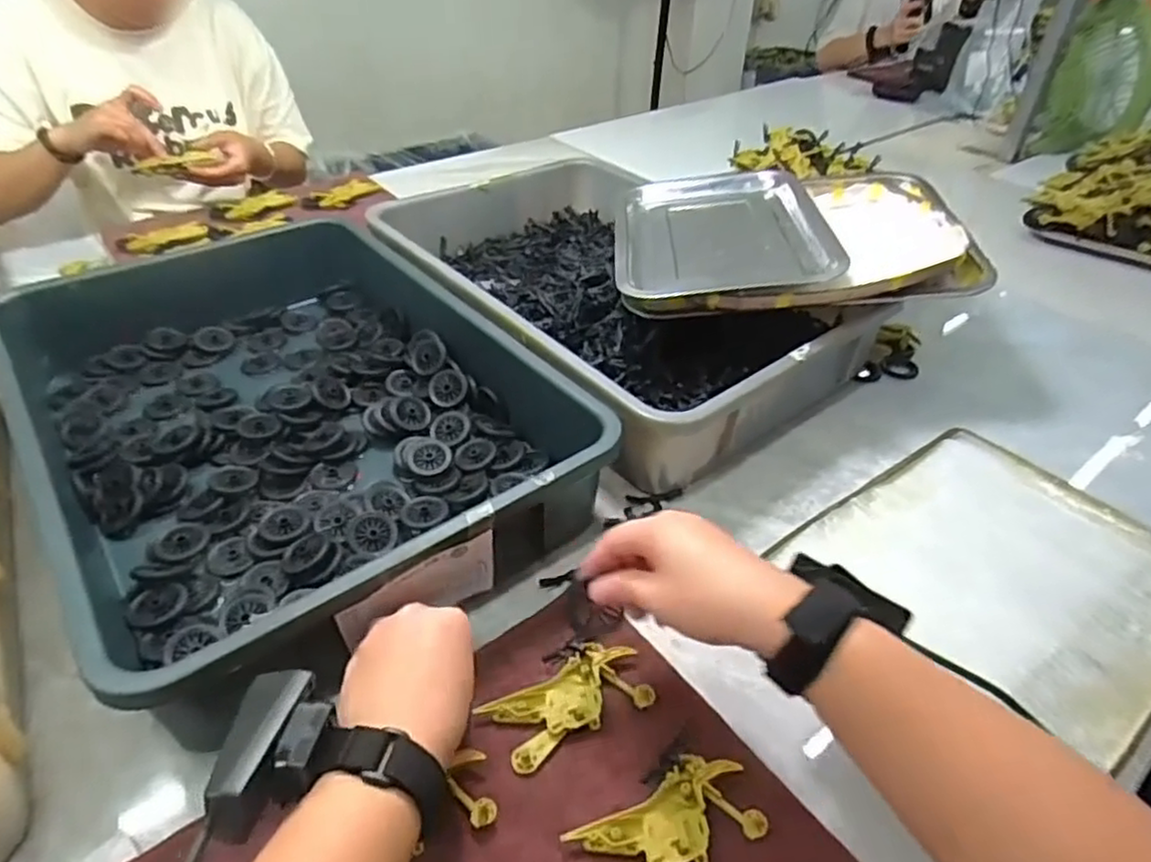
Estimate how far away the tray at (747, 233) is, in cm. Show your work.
Edges: (615, 272), (844, 250)
Physical size ~ 24.3 cm
Size in pixels = sqrt((844 - 615)**2 + (272 - 250)**2) = 230 px
Focal length ~ 690 px
Depth = focal length * physical size / size in pixels = 690 * 24.3 / 230 = 72.9 cm
